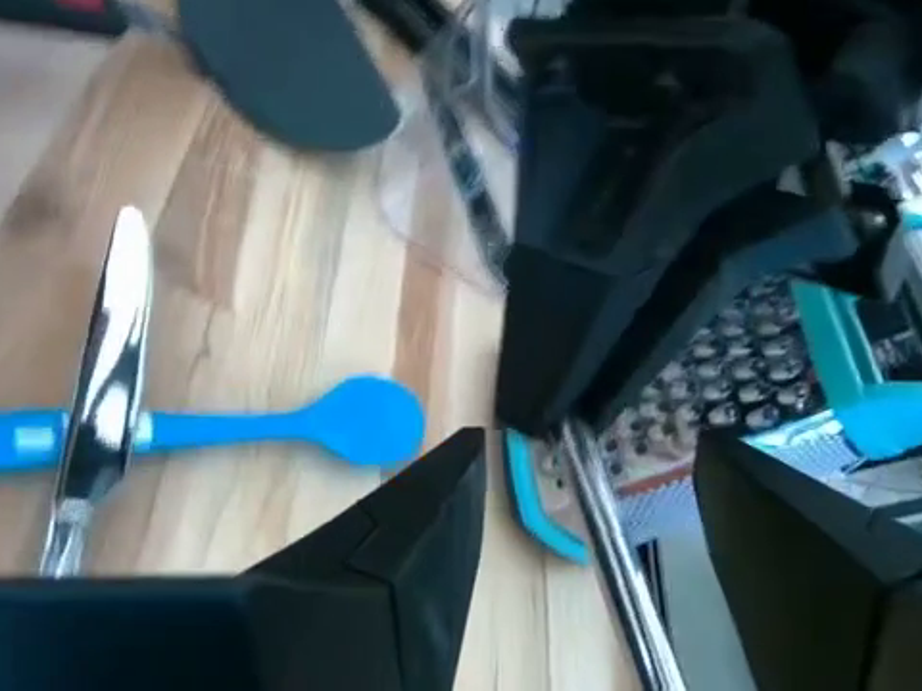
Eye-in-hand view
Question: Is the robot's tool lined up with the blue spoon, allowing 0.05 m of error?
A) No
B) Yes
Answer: A

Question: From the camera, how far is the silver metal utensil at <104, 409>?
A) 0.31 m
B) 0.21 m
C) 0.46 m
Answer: B

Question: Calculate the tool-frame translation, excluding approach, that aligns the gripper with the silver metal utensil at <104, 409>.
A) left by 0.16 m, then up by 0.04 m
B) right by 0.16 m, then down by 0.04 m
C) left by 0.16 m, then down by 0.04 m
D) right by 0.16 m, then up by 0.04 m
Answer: C

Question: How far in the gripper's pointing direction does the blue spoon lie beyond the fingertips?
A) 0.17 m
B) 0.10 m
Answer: A

